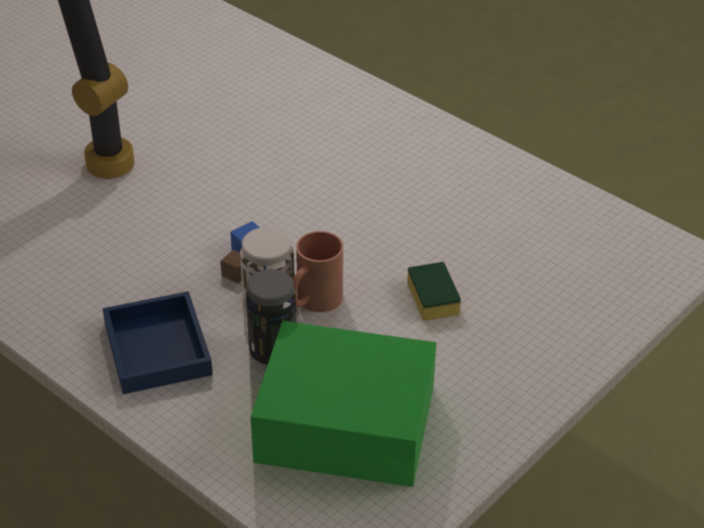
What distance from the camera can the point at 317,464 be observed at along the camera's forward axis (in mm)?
1788

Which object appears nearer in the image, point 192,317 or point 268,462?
point 268,462

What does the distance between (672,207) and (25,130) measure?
1.549 metres

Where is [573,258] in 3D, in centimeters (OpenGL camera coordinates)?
(33.9, 0.8, -212.2)

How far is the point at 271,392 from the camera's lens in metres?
1.784

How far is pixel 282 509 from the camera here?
5.758 ft

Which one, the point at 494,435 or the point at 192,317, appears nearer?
the point at 494,435

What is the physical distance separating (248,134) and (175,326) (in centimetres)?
48.1

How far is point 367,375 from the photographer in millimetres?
1808

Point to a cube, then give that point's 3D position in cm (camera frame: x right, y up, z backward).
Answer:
(232,267), at (-17.8, -0.5, -205.7)

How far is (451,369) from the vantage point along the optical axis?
6.370ft

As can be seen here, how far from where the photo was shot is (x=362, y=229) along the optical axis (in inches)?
85.46

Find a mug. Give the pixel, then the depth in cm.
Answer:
[319, 271], 197.5 cm

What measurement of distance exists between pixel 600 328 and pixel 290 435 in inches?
20.35

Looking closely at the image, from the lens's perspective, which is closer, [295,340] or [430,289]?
[295,340]

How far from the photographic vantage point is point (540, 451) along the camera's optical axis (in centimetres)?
184.6

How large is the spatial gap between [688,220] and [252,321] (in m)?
1.573

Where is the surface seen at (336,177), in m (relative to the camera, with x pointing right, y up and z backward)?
(-0.025, 0.142, -2.270)

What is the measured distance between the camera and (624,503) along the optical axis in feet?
8.376
